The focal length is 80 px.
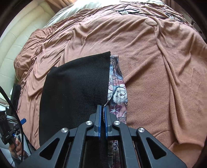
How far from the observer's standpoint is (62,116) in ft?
0.522

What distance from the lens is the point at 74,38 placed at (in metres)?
0.303

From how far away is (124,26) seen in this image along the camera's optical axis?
213 mm

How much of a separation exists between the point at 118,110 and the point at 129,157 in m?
0.095

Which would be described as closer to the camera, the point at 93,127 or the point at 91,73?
the point at 93,127

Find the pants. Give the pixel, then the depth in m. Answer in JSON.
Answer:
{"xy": [76, 82], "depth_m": 0.163}

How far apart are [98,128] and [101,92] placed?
7.4 cm

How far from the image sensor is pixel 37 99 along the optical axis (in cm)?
27.3

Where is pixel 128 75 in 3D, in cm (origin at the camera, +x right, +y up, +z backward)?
(5.5, 3.2, -17.7)

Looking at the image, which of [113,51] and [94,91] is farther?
[113,51]

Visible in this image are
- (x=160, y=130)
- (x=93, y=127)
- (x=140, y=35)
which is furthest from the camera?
(x=140, y=35)

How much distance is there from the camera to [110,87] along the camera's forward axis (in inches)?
5.72

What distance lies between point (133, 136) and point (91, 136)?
0.130 ft

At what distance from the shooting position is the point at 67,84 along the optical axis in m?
0.175

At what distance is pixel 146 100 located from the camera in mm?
154

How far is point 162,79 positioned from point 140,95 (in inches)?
2.76

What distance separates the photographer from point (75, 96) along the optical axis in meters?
0.157

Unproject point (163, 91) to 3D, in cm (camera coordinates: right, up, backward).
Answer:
(13.1, -0.4, -14.8)
